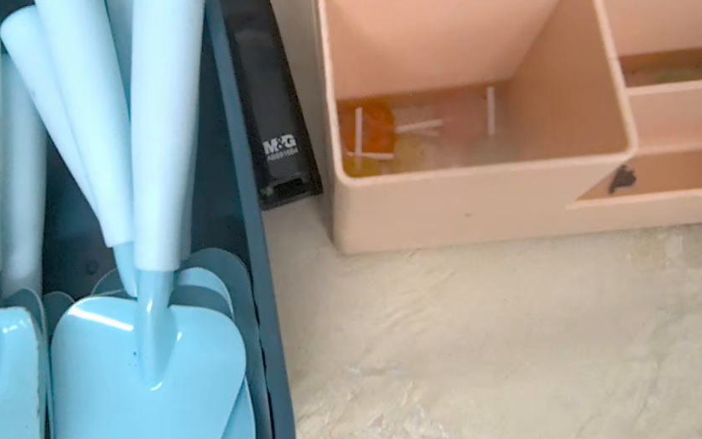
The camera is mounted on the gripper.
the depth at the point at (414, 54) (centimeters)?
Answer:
Looks like 22.5 centimeters.
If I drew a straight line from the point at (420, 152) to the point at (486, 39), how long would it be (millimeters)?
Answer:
The distance is about 53 millimeters.
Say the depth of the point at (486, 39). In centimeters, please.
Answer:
22.2 centimeters or so.
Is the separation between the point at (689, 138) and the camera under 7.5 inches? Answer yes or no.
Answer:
no
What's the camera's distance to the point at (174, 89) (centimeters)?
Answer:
Maybe 21.3 centimeters.
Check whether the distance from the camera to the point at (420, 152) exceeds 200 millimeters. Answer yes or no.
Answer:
yes
